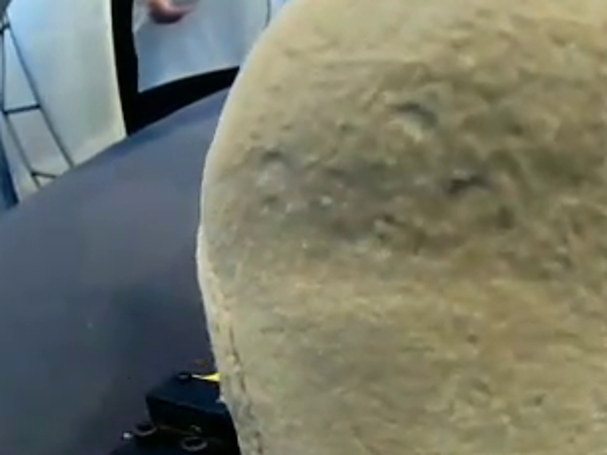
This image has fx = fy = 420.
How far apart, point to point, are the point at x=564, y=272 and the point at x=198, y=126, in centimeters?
51.1

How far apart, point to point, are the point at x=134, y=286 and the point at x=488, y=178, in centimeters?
21.2

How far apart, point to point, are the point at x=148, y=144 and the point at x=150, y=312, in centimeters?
32.2

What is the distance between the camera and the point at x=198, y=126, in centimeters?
50.6

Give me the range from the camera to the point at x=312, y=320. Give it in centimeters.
4.7

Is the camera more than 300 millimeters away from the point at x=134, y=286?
No.

